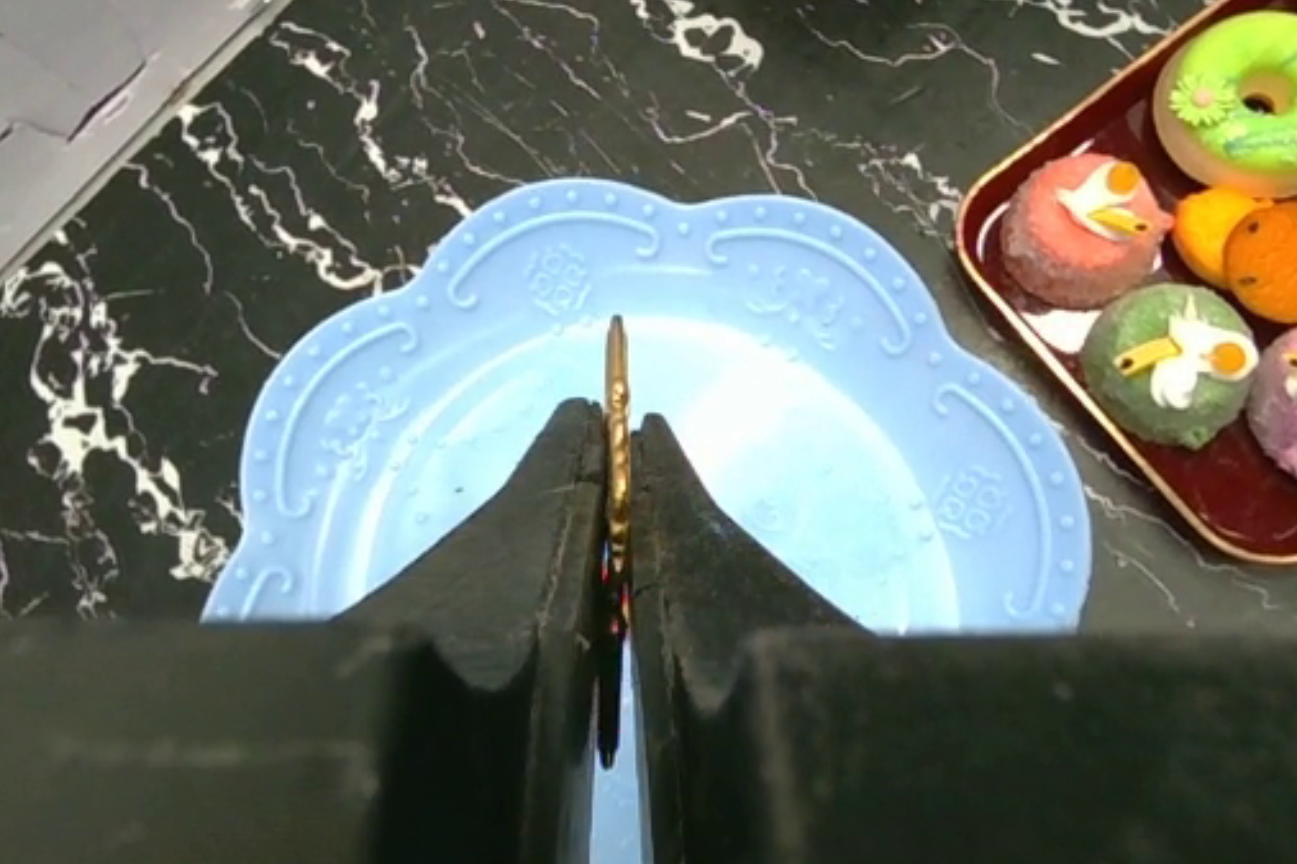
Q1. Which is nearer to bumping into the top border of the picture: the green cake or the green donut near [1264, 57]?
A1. The green donut.

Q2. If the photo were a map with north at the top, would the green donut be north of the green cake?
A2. Yes.

